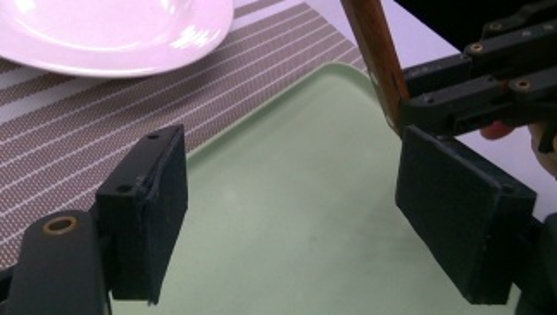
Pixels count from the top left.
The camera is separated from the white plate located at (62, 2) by 25.8 centimeters.
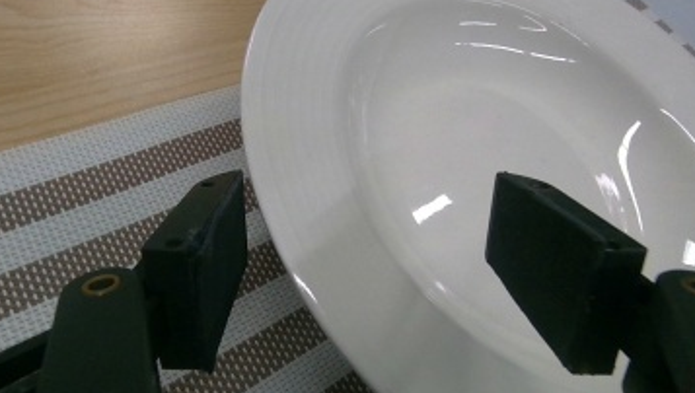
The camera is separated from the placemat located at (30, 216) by 11.2 centimeters.
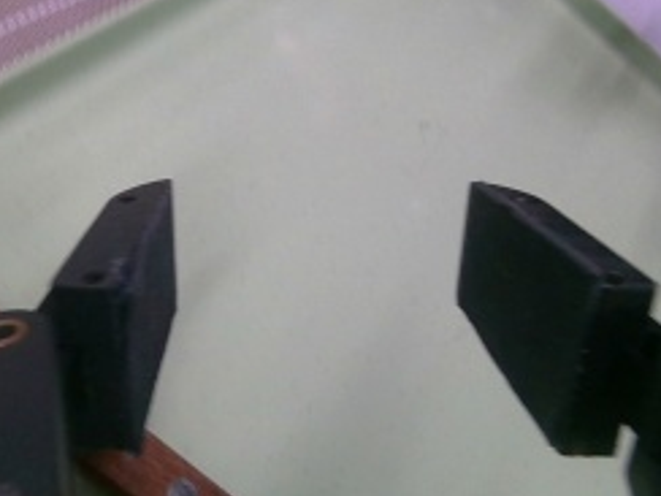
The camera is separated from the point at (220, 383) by 14.3 centimeters.
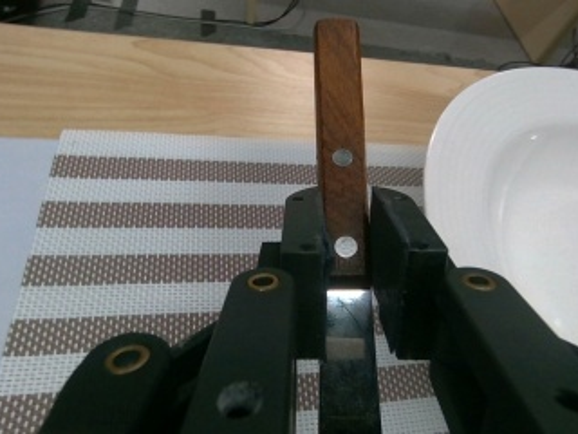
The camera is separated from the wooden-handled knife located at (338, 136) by 10.3 centimeters.
